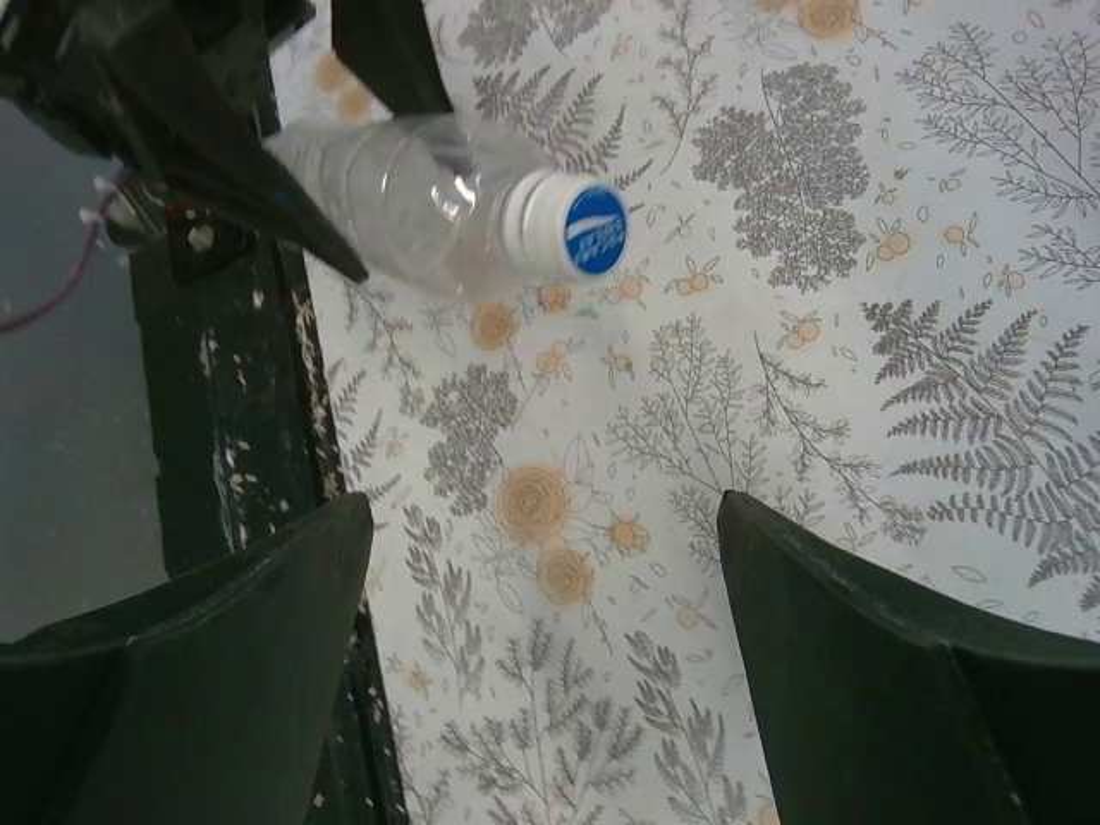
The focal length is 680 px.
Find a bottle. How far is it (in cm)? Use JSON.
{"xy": [449, 205], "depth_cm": 21.4}
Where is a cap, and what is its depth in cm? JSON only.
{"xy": [562, 231], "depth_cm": 18.3}
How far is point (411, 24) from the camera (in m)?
0.241
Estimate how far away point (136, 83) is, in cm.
18.0
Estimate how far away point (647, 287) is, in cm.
36.3
